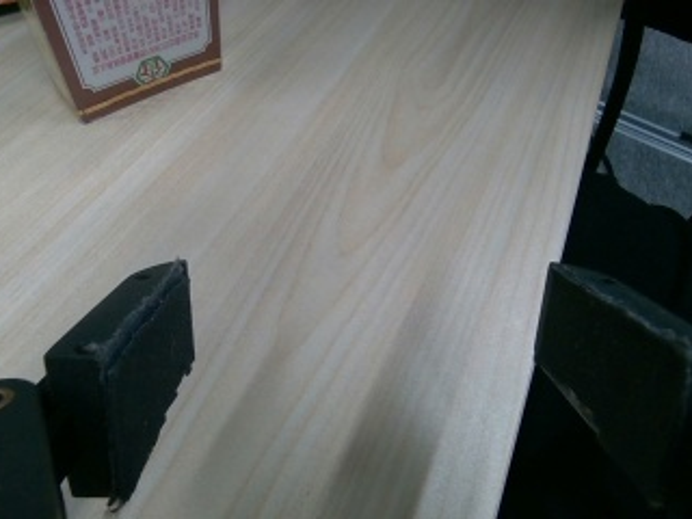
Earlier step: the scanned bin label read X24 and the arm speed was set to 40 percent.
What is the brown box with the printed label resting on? The box is resting on the light wood-grain table.
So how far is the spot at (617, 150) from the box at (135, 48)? 1.231 metres
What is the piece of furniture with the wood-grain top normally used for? It is a table, used for putting things on or working at.
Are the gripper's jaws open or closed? Open
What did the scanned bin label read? X24
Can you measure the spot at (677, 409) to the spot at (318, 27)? 0.203 metres
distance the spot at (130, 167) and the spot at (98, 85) 0.031 metres
